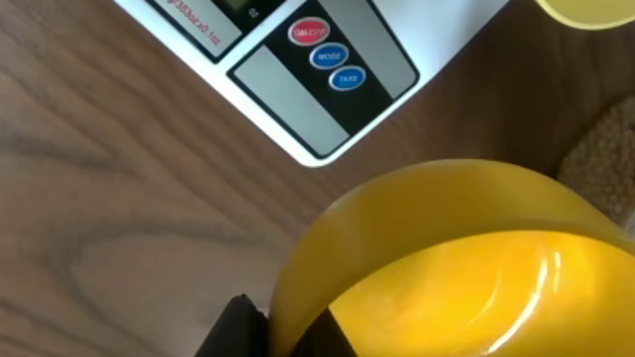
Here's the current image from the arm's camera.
Pick the nearer of pixel 153,38 and pixel 532,327.
Pixel 532,327.
Tell me the distance from the viewpoint to pixel 44,170.
Roughly 18.9 centimeters.
What is the depth value of pixel 26,315?
Roughly 22.0 centimeters.
